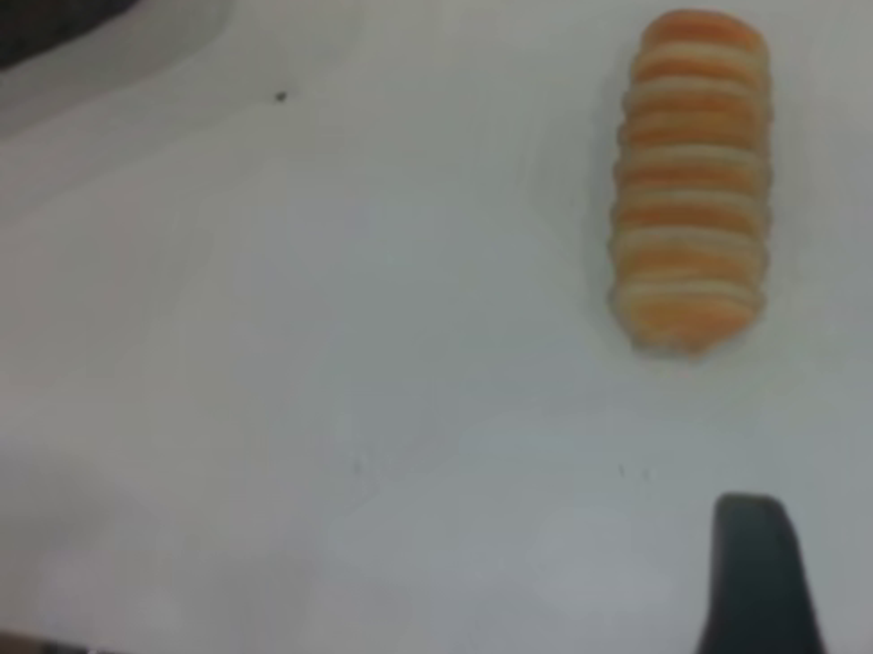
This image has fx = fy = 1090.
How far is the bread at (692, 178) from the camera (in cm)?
45.3
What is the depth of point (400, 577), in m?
0.420
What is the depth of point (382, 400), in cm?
44.3
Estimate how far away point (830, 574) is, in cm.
41.3
